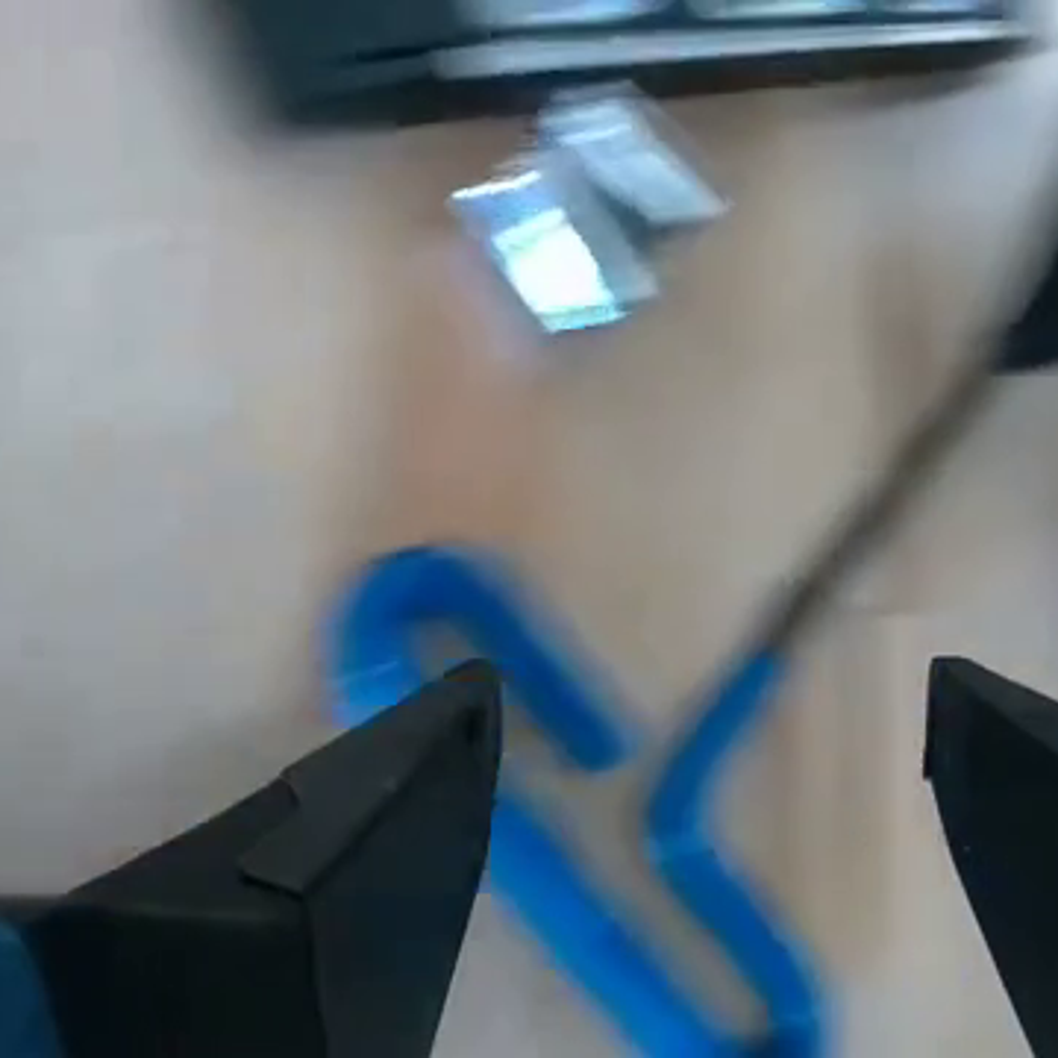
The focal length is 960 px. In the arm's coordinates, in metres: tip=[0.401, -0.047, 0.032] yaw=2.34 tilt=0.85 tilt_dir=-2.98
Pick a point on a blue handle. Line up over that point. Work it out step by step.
Blue handle: at (556, 894)
Where the gripper would land: (563, 735)
Offset right in the picture ≈ 0.000 m
Offset up in the picture ≈ -0.023 m
Picture right, in the arm's axes = (cos(yaw), sin(yaw)) = (cos(2.34), sin(2.34)) = (-0.696, 0.718)
Picture up, in the arm's axes = (-sin(yaw), cos(yaw)) = (-0.718, -0.696)
Move = offset right × picture right + offset up × picture up = 0.000 × (-0.696, 0.718) + (-0.023) × (-0.718, -0.696) = (0.017, 0.016) m
New position = tip + move = (0.401, -0.047) + (0.017, 0.016) = (0.418, -0.031) m
Length of the move = √(0.017² + 0.016²) = 0.023 m
Lined up before moving (within 0.02 m)? 0.023 ≥ 0.02, so no
